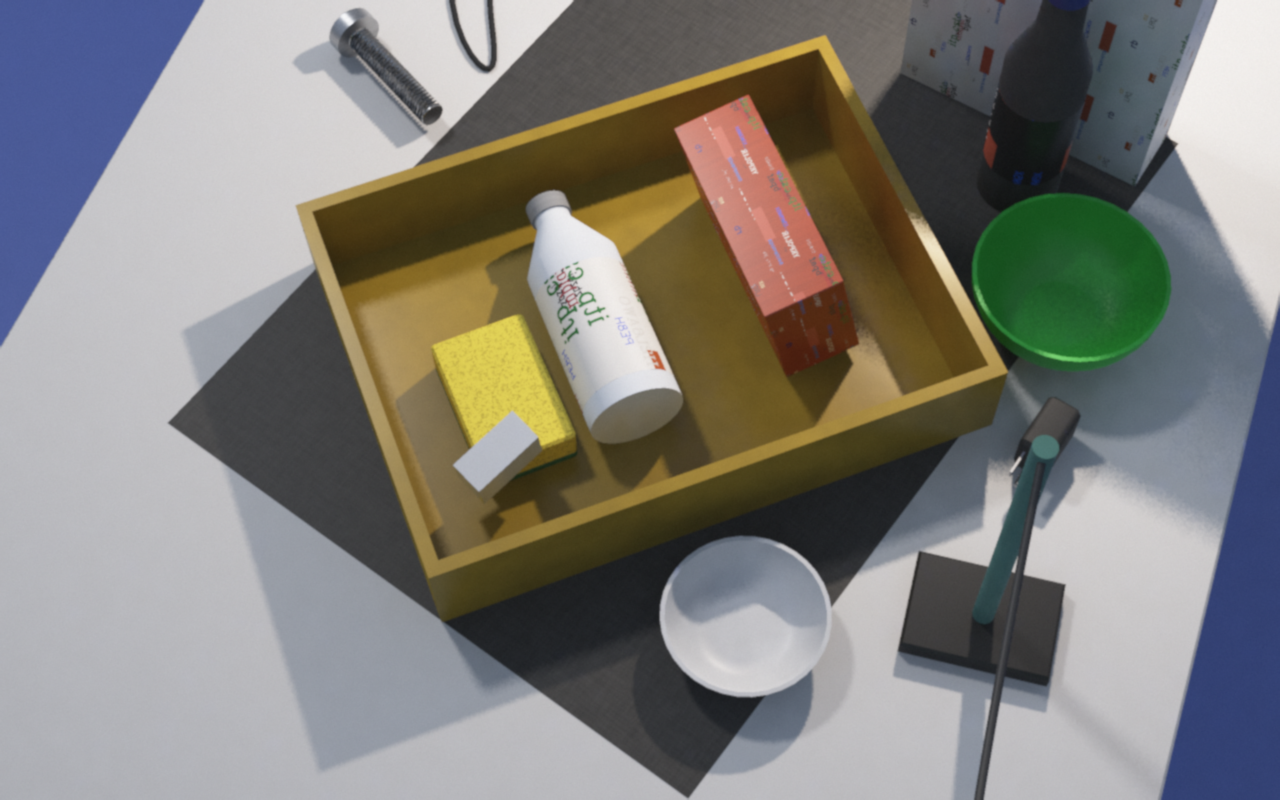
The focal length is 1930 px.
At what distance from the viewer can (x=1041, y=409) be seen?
1297 mm

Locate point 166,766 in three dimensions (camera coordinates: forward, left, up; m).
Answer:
(1.228, 0.302, -0.233)

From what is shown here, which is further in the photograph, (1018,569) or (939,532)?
(939,532)

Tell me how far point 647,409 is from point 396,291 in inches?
8.62

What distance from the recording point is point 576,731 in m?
1.234

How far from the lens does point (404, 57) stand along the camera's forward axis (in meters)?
1.490

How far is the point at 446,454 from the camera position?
132.5cm

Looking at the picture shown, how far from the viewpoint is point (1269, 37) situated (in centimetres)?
148.3

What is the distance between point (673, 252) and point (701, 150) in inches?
4.03

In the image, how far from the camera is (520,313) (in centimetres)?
137.7

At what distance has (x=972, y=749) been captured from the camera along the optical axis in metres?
1.223

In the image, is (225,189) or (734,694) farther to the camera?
(225,189)

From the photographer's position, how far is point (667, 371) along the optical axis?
4.243 feet

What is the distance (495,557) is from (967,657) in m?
0.309

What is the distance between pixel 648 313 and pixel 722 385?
0.078 m

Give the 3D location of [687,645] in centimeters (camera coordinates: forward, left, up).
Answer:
(124.8, -3.1, -15.9)
